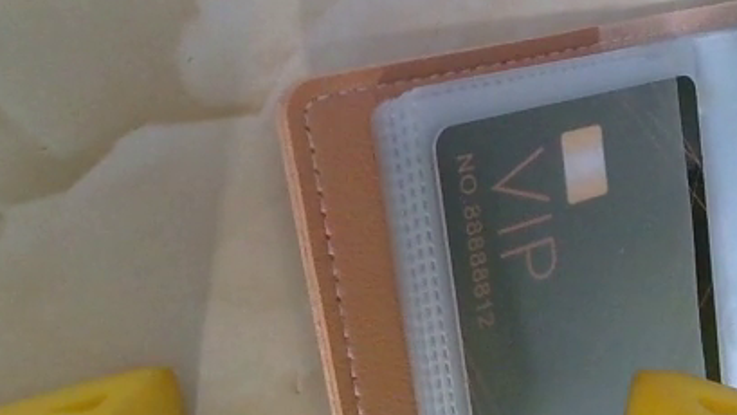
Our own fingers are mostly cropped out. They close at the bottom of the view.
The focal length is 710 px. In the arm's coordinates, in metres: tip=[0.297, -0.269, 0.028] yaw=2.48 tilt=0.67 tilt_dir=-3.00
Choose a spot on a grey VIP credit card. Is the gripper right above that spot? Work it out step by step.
Grey VIP credit card: at (581, 284)
Spot straight below the gripper: (359, 376)
Offset right in the picture ≈ 0.036 m
Offset up in the picture ≈ 0.012 m
Picture right, in the arm's axes = (cos(yaw), sin(yaw)) = (cos(2.48), sin(2.48)) = (-0.789, 0.614)
Picture up, in the arm's axes = (-sin(yaw), cos(yaw)) = (-0.614, -0.789)
Move = offset right * picture right + offset up * picture up = 0.036 * (-0.789, 0.614) + 0.012 * (-0.614, -0.789) = (-0.036, 0.013) m
Target = tip + move = (0.297, -0.269) + (-0.036, 0.013) = (0.261, -0.256) m
Distance to move = sqrt((-0.036)^2 + 0.013^2) = 0.038 m
Lined up (within 0.02 m)? 0.038 >= 0.02, so no
